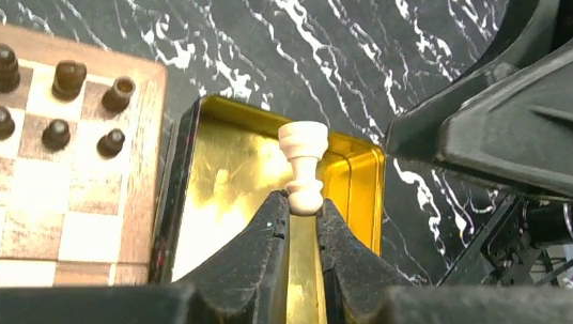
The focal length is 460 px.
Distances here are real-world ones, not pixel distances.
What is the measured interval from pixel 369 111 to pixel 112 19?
0.25m

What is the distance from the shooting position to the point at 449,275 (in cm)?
48.4

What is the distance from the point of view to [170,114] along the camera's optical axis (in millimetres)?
362

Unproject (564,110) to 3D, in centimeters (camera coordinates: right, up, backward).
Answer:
(9.4, 1.7, -15.0)

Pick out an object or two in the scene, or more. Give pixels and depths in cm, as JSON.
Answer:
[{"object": "open gold tin", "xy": [228, 178], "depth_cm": 37.3}]

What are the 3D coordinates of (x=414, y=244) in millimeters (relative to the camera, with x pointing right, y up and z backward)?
(130, -83, -465)

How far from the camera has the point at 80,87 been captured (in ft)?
0.96

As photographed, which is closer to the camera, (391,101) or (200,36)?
(200,36)

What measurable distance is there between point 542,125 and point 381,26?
0.39m

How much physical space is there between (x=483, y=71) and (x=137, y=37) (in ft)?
0.89

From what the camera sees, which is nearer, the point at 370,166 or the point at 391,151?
the point at 391,151

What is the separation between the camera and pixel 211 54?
15.43 inches

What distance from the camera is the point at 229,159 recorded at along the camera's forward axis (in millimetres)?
377

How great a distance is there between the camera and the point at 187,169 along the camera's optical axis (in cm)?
30.5

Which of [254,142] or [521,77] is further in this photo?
[254,142]

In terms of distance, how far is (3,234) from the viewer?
0.890 feet

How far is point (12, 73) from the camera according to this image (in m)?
0.27

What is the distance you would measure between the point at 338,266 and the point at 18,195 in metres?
0.25
